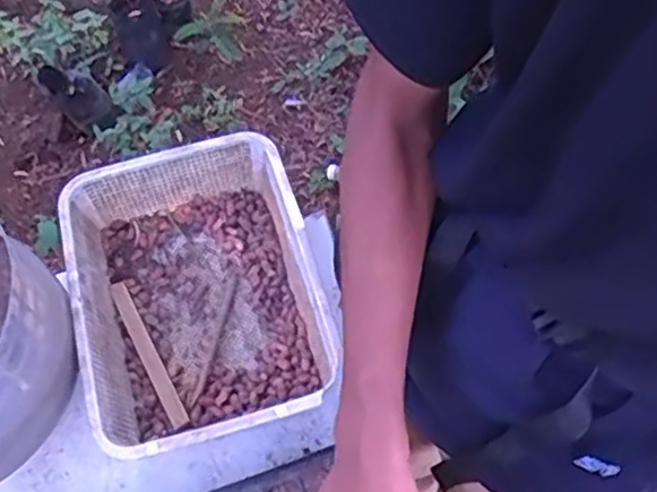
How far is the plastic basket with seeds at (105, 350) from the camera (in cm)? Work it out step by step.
Edges: (154, 153), (229, 435)
Real size ~ 27.9 cm
Size in the image = sqrt((229 - 154)**2 + (435 - 153)**2) = 292 px
Focal length ~ 720 px
Distance from the camera = focal length * real size / size in the image = 720 * 27.9 / 292 = 68.8 cm
